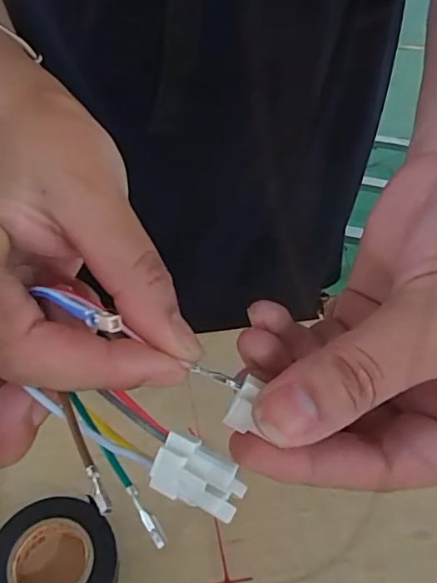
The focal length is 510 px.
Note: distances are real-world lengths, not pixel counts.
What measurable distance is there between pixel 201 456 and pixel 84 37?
0.309 m

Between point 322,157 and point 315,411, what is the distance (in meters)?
0.379

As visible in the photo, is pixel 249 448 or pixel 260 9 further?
pixel 260 9

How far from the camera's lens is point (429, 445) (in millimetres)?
151

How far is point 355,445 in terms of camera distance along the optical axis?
0.153m

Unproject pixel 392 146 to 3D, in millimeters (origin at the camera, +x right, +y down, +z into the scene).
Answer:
(183, -153, 552)

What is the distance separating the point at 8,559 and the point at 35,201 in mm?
165

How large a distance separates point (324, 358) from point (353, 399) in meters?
0.013

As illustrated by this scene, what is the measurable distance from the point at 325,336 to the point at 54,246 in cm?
9.8

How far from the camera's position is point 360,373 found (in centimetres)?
13.6

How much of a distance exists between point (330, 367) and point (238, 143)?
0.296 meters

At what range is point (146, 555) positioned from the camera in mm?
242

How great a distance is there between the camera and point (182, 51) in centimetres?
34.7

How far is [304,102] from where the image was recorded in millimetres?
415

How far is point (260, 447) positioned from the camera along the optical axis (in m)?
0.149

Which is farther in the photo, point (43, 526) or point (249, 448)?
point (43, 526)

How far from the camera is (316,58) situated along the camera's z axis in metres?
0.392

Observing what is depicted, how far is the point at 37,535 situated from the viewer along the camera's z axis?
0.225m

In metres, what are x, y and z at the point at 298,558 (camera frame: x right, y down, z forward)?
(0.038, 0.129, 0.248)

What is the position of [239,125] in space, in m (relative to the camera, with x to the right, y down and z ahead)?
(0.015, -0.127, 0.392)

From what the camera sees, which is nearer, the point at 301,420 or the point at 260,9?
the point at 301,420

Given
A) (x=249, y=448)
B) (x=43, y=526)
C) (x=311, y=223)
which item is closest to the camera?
(x=249, y=448)

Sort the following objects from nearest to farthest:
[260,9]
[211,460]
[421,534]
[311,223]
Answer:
[211,460]
[421,534]
[260,9]
[311,223]
